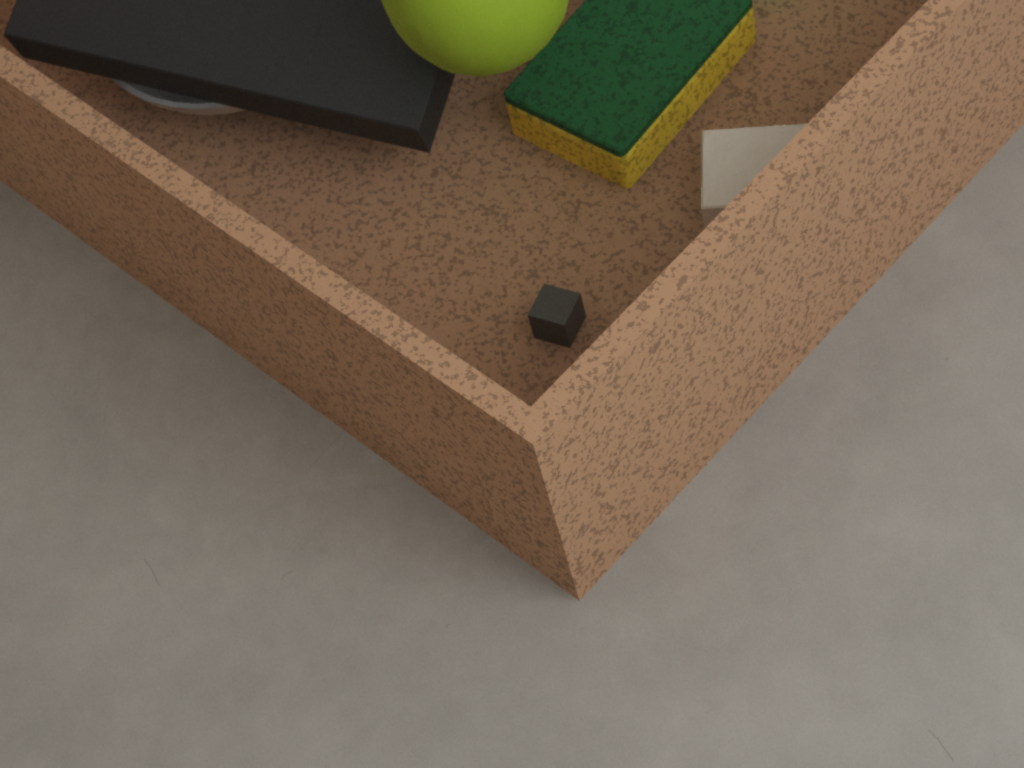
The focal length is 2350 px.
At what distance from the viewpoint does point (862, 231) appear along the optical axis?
3.193 feet

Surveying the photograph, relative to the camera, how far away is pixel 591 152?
105.0 centimetres

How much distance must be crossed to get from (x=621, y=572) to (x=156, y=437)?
22.0 cm

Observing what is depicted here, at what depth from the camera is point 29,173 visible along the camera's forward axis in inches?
42.46

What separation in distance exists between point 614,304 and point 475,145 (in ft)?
0.381

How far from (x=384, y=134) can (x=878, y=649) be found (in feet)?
1.061

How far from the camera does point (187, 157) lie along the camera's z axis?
1.112 metres

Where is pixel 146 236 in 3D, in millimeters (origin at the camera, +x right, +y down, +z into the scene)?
(-158, -64, 1015)

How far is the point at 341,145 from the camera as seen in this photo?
1.100m

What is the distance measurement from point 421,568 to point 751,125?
0.857 ft

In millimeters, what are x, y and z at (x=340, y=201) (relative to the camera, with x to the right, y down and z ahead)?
(-79, -84, 1081)

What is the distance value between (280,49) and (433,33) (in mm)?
101

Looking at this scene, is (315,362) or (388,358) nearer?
(388,358)

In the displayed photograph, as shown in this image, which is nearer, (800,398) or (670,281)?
(670,281)

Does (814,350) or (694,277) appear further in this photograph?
(814,350)

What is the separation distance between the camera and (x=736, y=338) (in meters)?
0.934

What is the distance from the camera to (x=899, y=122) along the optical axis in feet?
3.104

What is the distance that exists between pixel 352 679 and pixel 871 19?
0.396 m

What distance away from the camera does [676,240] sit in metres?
1.037

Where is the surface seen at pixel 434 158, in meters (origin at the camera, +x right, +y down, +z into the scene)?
(-0.036, -0.104, 1.086)

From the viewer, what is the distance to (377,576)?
97.1cm
